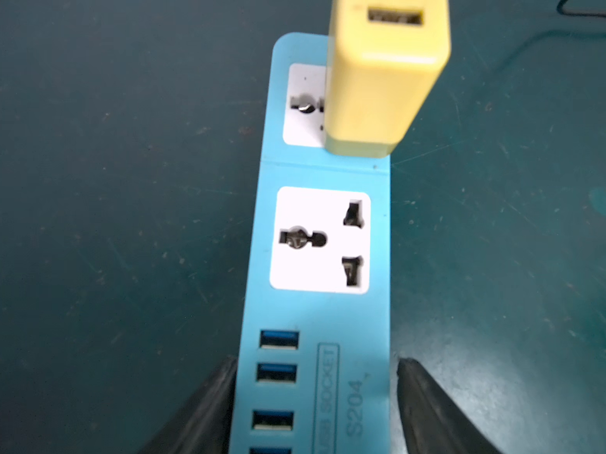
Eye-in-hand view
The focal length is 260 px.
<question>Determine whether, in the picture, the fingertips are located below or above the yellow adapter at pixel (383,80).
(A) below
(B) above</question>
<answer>(A)</answer>
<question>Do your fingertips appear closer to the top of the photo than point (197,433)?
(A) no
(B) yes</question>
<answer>(B)</answer>
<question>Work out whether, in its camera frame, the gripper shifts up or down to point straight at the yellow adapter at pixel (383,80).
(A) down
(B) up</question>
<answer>(B)</answer>
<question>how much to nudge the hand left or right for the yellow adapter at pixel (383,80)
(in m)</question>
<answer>0.015 m to the right</answer>
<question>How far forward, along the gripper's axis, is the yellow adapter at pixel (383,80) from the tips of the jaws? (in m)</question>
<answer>0.009 m</answer>
